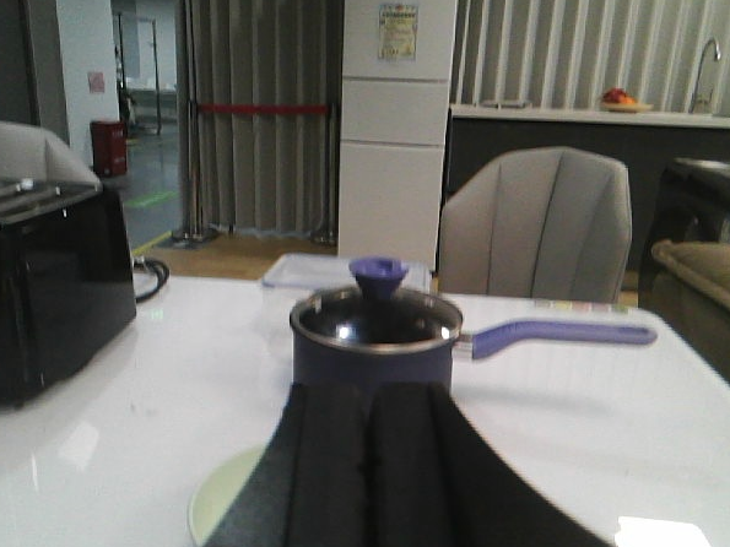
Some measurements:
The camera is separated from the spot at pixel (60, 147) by 67.4 inches.
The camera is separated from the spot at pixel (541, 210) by 64.6 inches.
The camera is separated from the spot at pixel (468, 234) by 64.6 inches.
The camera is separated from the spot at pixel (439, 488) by 3.5 inches.
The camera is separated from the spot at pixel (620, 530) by 17.9 inches.
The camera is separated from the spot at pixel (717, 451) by 22.1 inches.
